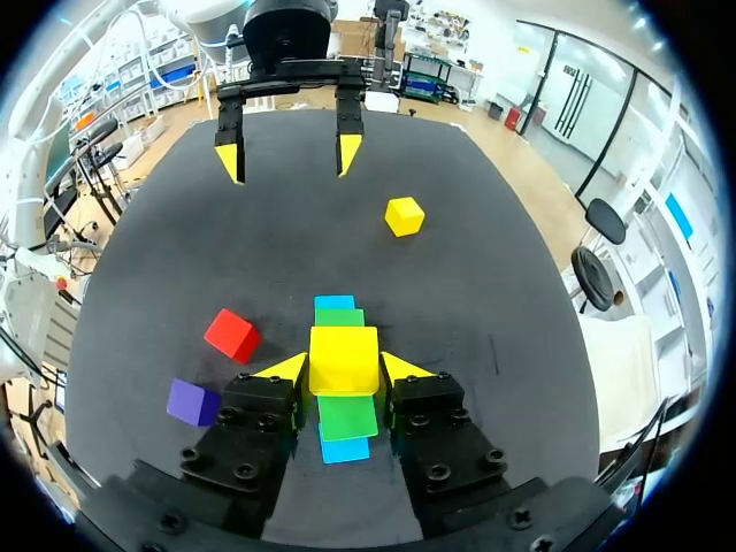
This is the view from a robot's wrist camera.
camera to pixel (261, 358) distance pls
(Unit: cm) 18.0 centimetres or so.
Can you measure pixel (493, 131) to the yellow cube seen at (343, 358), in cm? Looks like 406.3 centimetres.
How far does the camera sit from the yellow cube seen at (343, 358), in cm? Estimated at 9.8 centimetres.
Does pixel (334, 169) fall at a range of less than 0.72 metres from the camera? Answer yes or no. Yes.
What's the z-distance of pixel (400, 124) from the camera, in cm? 45.3 centimetres or so.
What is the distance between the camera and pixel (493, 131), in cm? About 280.9 centimetres from the camera.
